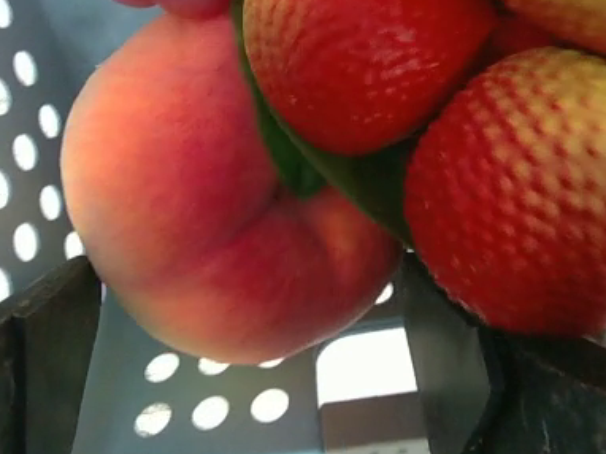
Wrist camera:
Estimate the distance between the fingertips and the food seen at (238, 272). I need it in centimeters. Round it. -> 3 centimeters.
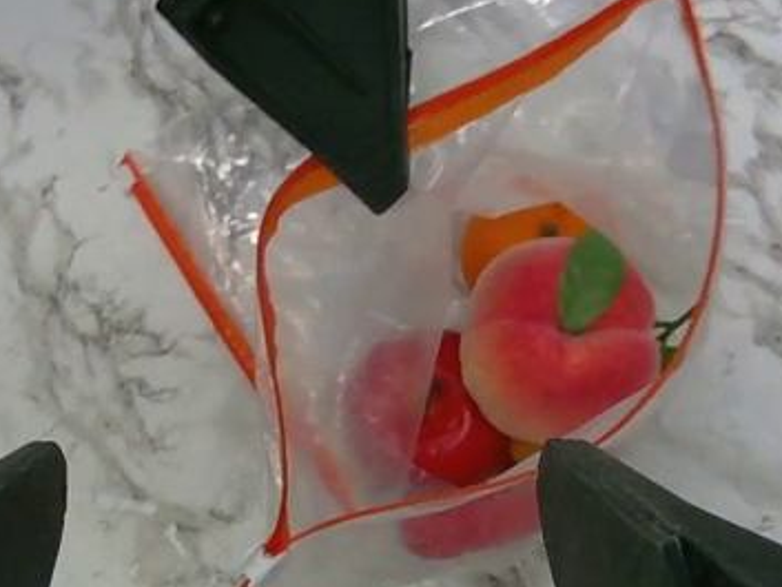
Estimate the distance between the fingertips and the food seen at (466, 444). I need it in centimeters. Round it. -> 20 centimeters.
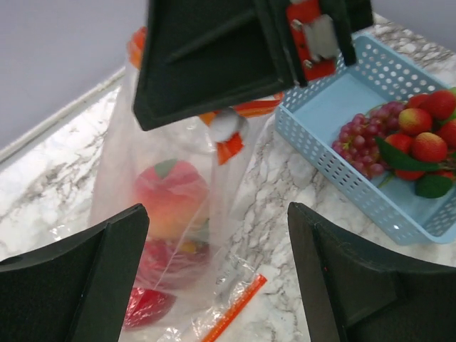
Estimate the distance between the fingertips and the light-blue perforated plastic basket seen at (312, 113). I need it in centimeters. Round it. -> 40 centimeters.
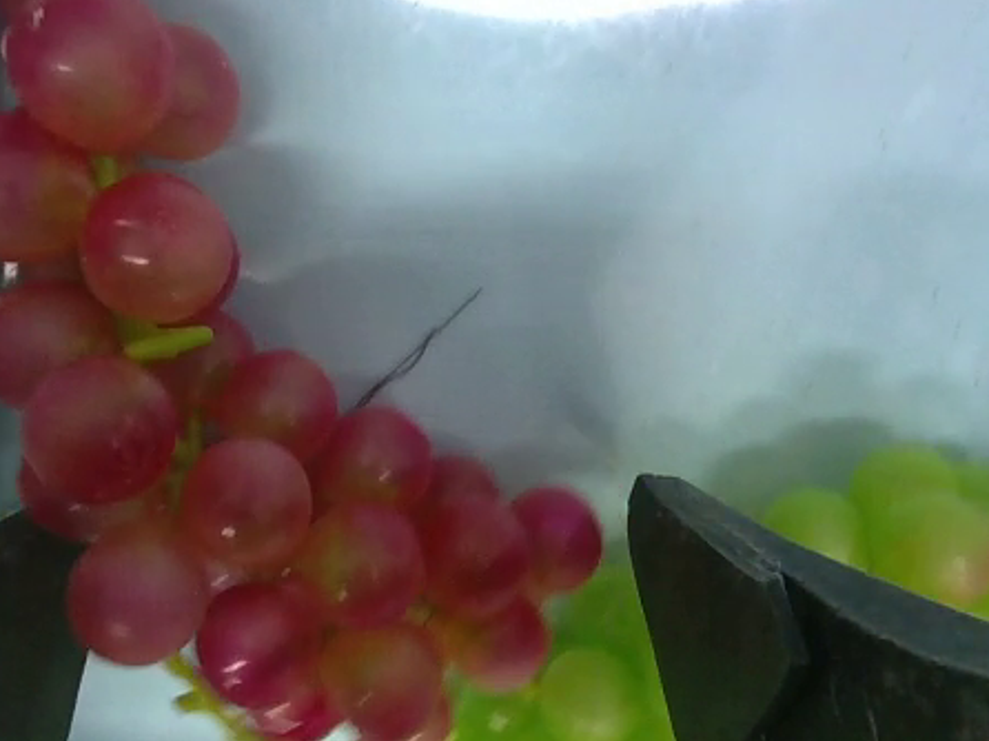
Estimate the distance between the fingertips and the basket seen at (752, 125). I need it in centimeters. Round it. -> 9 centimeters.
